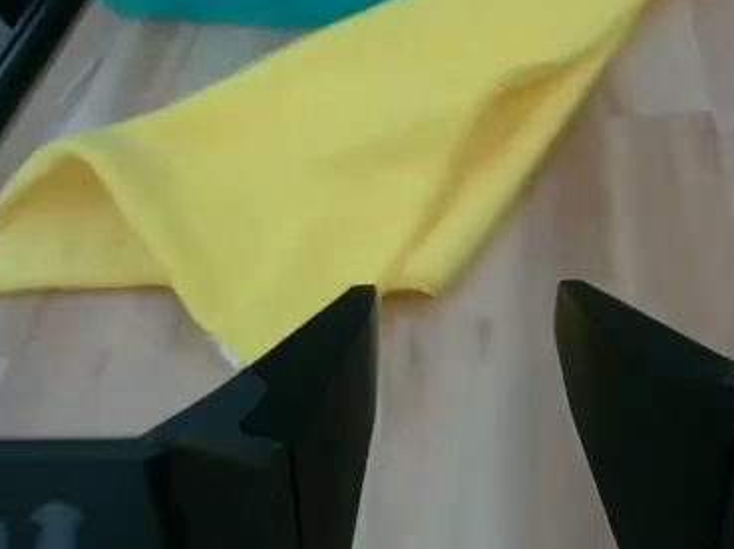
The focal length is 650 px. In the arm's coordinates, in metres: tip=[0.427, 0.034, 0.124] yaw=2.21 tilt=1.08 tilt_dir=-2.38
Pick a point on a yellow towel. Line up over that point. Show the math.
Yellow towel: pixel (357, 152)
Spot straight below the gripper: (530, 515)
Offset right in the image: about -0.056 m
Offset up in the image: about 0.149 m
Image right, in the arm's axes = (cos(yaw), sin(yaw)) = (cos(2.21), sin(2.21)) = (-0.597, 0.803)
Image up, in the arm's axes = (-sin(yaw), cos(yaw)) = (-0.803, -0.597)
Move = offset right * image right + offset up * image up = -0.056 * (-0.597, 0.803) + 0.149 * (-0.803, -0.597) = (-0.086, -0.134) m
Target = tip + move = (0.427, 0.034) + (-0.086, -0.134) = (0.341, -0.100) m
Length of the move = sqrt((-0.086)^2 + (-0.134)^2) = 0.159 m
Lined up to begin with (within 0.02 m)? 0.159 >= 0.02, so no
